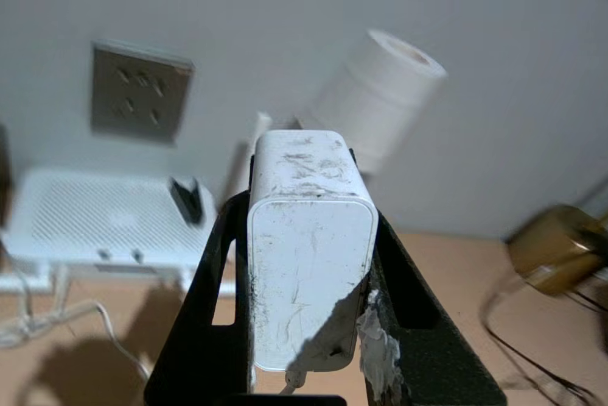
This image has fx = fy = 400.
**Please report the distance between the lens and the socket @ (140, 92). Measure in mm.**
About 368 mm.

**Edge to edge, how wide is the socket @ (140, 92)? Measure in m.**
0.086 m or so.

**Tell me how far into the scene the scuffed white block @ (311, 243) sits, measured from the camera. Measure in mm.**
94 mm, roughly.

